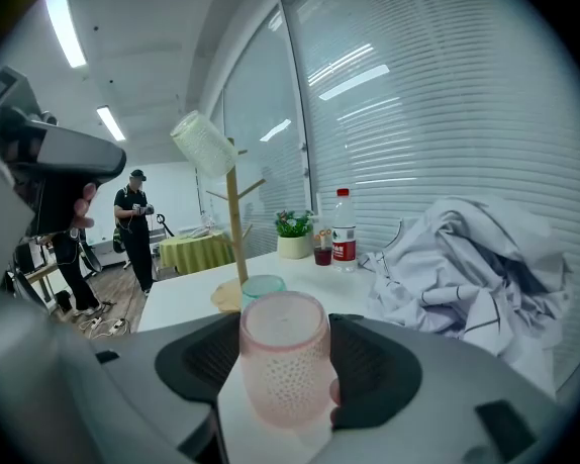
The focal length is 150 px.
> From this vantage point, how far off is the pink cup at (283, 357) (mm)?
68
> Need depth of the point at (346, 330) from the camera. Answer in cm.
6.9
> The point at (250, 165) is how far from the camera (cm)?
100.6
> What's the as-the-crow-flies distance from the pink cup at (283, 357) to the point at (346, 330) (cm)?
3.7
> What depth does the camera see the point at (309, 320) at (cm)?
8.5
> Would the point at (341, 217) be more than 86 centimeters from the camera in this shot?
no
